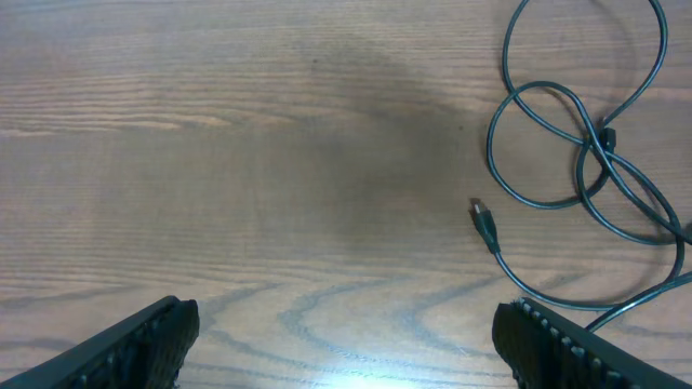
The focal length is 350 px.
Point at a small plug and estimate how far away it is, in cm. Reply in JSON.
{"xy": [483, 222], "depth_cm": 35.0}
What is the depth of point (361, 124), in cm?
39.8
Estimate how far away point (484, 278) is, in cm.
34.1
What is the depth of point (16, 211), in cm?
39.3
